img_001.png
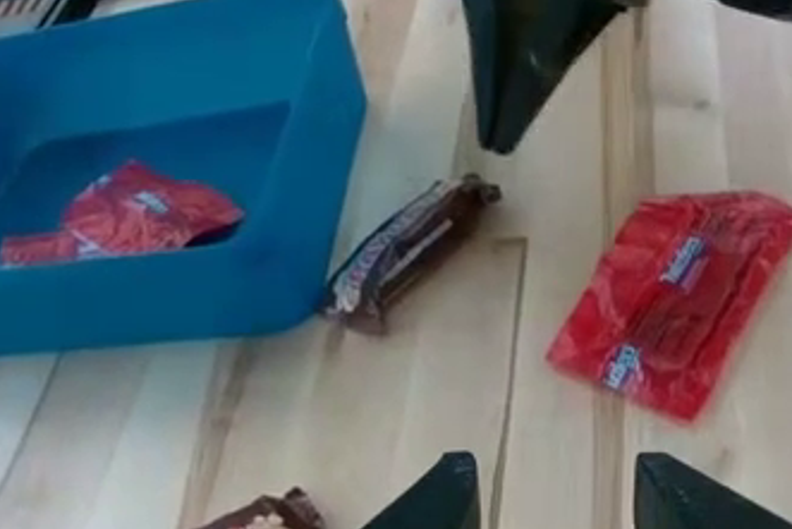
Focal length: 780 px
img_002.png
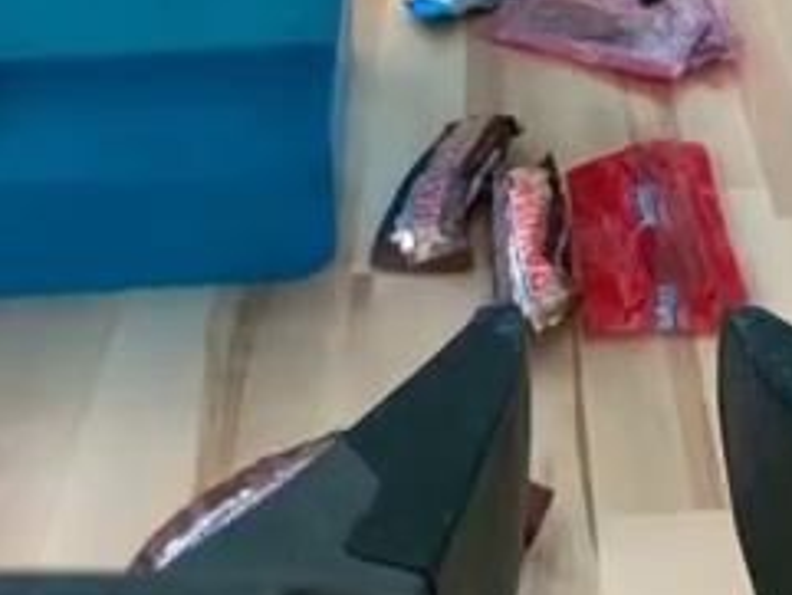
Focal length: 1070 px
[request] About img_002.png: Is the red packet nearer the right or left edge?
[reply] right
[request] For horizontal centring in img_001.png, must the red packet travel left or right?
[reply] left
